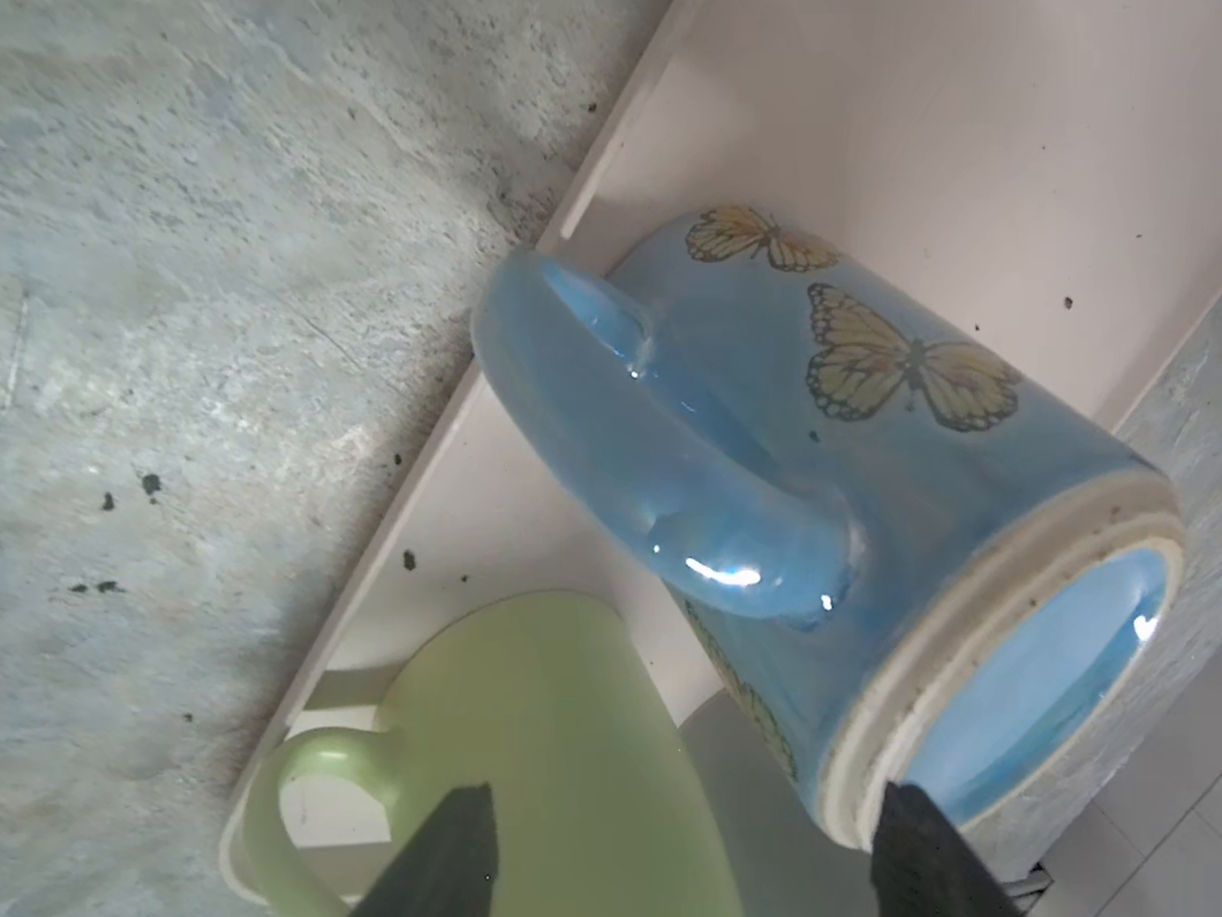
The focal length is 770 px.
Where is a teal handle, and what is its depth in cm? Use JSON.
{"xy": [643, 444], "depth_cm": 10.7}
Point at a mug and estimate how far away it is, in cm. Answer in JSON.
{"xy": [912, 546], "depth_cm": 11.3}
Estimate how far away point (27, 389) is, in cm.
14.4
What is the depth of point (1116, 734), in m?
0.615
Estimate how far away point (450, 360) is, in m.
0.183
